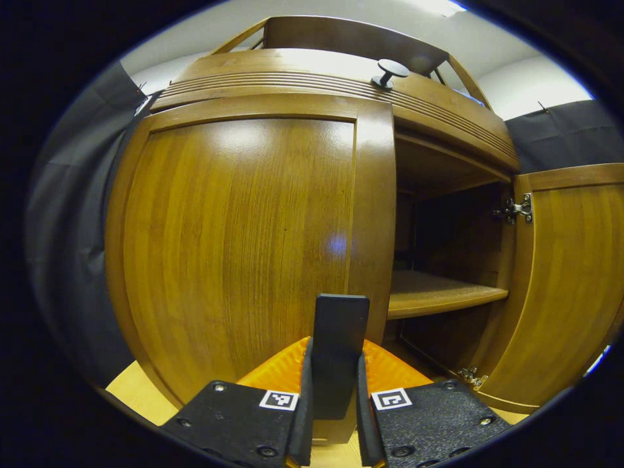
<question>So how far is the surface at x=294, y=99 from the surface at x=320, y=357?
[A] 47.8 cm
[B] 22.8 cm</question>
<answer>[B]</answer>
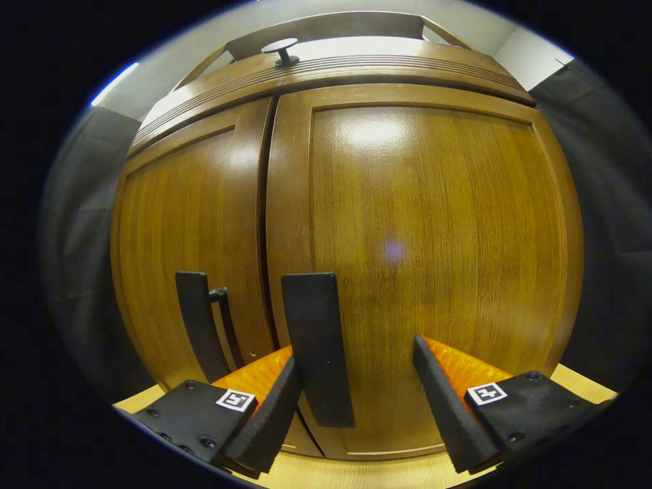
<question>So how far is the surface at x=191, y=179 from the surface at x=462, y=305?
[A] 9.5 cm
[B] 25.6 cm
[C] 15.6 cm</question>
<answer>[B]</answer>
